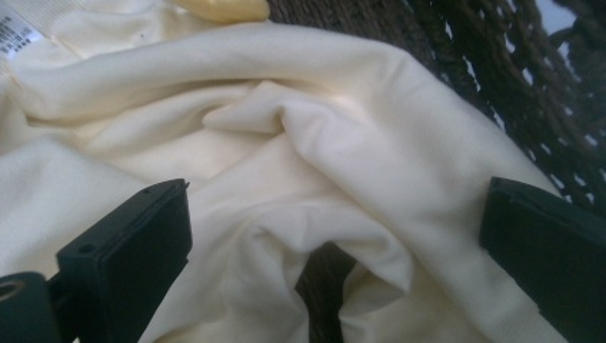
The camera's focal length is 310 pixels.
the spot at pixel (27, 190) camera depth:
96 mm
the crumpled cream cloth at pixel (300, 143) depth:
98 mm
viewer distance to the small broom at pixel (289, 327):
not in frame
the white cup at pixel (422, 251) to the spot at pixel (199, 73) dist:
no white cup visible
